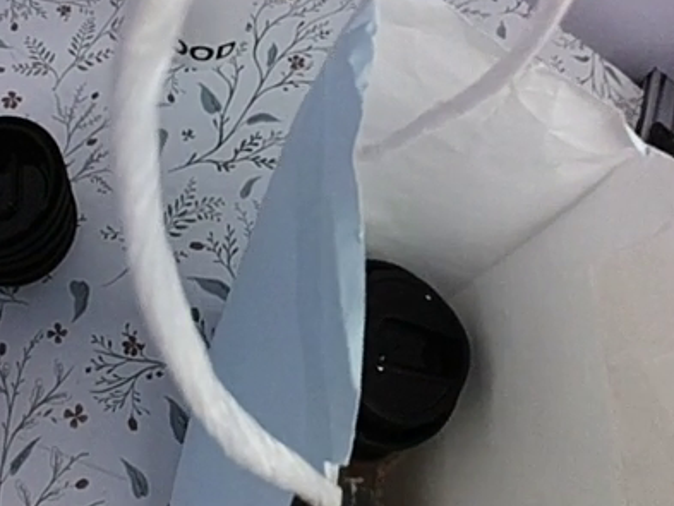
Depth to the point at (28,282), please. about 337 millimeters
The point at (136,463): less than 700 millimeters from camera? yes
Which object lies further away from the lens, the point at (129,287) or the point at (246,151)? the point at (246,151)
